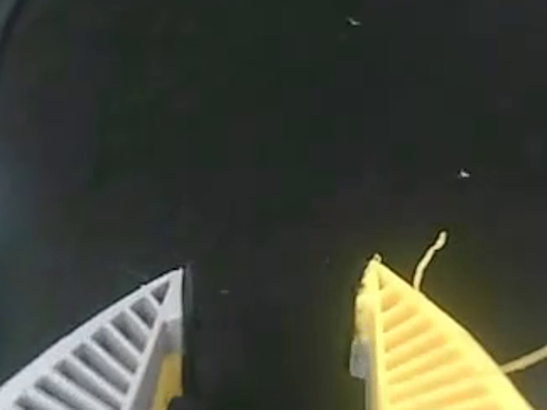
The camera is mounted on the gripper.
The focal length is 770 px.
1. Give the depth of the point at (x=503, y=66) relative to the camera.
279 millimetres
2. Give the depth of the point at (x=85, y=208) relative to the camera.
210 millimetres
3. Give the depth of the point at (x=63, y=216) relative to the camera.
206 millimetres
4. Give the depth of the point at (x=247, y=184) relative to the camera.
226 millimetres
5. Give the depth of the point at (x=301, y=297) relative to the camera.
210 millimetres
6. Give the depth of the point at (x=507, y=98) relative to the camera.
271 millimetres
